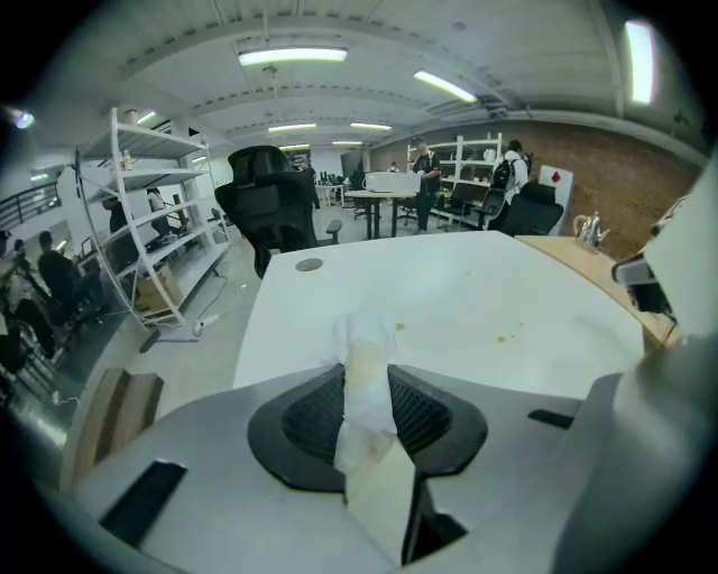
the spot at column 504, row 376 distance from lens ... 5 inches
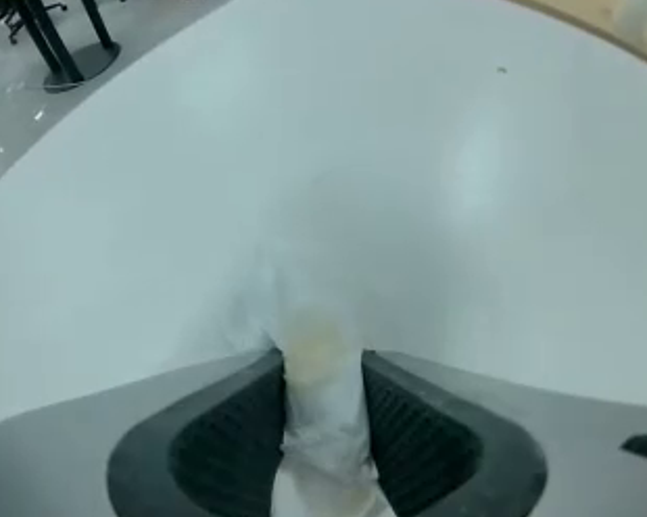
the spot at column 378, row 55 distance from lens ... 8 inches
